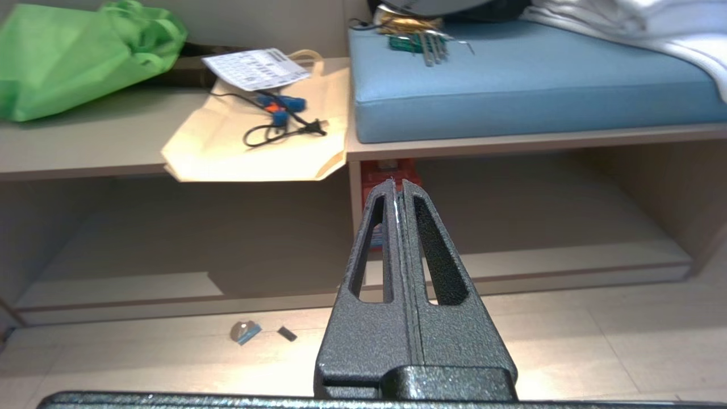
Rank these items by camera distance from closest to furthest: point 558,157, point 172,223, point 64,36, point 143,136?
point 143,136
point 64,36
point 172,223
point 558,157

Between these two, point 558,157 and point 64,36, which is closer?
point 64,36

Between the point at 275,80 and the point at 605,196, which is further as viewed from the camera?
the point at 605,196

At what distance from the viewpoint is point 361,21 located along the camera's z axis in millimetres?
907

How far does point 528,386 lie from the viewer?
0.729m

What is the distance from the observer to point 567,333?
0.816 m

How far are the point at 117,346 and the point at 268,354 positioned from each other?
0.342 metres

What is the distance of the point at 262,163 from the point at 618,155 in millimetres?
1042

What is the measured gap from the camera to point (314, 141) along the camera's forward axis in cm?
63.1

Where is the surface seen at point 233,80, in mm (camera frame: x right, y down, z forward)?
(-280, -265, 773)

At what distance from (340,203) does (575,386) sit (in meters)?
0.690

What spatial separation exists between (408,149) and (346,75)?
0.335m

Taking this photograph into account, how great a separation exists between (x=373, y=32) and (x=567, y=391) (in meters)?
0.839

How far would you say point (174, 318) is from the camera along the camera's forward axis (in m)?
0.863

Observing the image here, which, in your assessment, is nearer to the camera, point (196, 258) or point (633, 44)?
point (633, 44)

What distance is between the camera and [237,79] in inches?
30.56

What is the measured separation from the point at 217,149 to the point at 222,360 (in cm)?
46.0

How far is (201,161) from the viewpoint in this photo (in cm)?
59.1

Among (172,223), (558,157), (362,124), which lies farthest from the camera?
(558,157)

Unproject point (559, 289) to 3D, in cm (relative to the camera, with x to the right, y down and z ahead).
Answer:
(47.3, 20.3, 90.1)

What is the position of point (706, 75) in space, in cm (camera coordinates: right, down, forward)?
(57.0, -21.9, 61.9)

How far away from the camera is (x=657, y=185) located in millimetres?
951

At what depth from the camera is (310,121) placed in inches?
27.78
